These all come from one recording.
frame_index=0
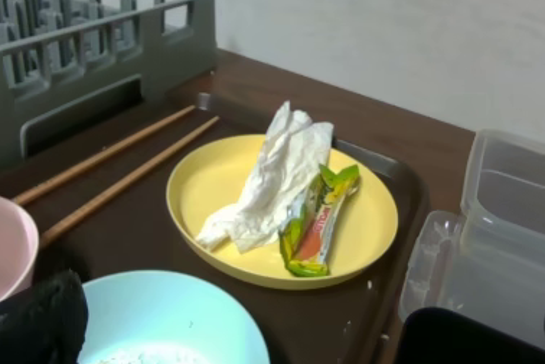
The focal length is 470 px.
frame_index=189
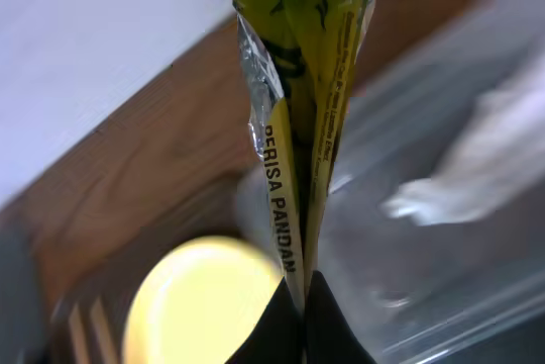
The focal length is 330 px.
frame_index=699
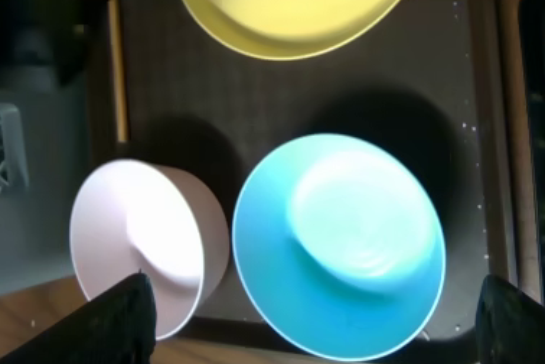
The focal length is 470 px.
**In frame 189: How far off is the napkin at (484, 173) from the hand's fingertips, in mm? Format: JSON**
{"answer_mm": 183}

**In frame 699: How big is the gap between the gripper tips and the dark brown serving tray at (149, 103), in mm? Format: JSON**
{"answer_mm": 292}

